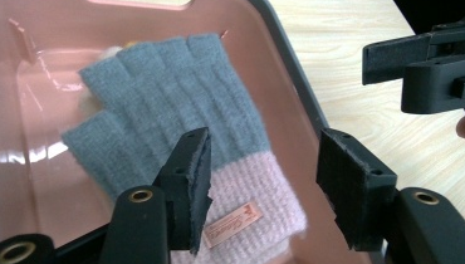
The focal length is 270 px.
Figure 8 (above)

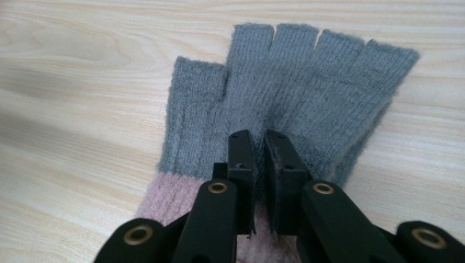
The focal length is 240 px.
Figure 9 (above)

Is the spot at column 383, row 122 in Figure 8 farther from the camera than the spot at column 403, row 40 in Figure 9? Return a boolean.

true

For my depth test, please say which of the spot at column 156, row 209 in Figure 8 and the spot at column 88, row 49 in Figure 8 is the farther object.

spot at column 88, row 49 in Figure 8

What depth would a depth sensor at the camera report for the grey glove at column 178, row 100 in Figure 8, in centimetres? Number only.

16

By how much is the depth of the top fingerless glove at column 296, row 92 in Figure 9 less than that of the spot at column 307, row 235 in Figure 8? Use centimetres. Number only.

12

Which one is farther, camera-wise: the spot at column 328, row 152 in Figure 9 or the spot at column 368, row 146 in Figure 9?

spot at column 368, row 146 in Figure 9

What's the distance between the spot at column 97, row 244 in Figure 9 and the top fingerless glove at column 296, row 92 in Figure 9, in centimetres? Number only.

15

